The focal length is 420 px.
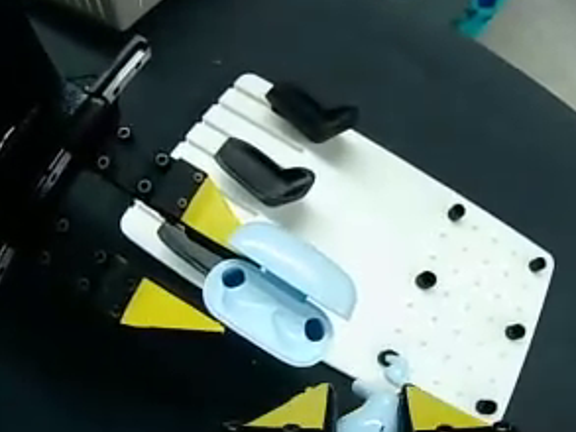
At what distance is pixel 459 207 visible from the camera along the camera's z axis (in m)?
0.286

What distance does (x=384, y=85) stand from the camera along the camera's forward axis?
0.345 m

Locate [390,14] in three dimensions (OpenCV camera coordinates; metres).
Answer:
(0.097, -0.211, 0.385)

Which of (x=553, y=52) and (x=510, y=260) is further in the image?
(x=553, y=52)

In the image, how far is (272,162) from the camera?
0.880 feet

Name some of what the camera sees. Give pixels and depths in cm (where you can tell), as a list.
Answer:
- small pale earbud [374,425]
- white perforated plate [470,301]: 27.1 cm

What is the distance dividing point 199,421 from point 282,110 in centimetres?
21.8

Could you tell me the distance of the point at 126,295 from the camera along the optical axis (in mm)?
139

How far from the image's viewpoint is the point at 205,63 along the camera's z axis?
1.106ft

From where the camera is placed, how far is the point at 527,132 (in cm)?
34.5

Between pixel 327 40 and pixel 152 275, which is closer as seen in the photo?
pixel 152 275

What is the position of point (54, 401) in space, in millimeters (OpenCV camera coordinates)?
(-166, 121, 231)

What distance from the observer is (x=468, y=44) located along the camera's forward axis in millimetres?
383

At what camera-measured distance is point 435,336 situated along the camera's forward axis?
0.853 feet

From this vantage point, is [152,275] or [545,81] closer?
[152,275]

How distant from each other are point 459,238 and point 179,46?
0.288m

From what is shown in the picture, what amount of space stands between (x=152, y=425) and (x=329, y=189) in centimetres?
20.2

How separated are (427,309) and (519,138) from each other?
0.654 feet
